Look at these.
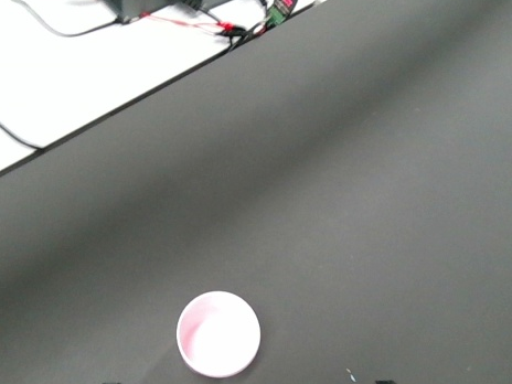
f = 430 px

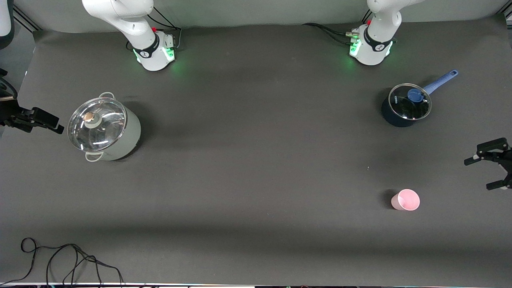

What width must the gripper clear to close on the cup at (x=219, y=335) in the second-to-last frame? ~88 mm
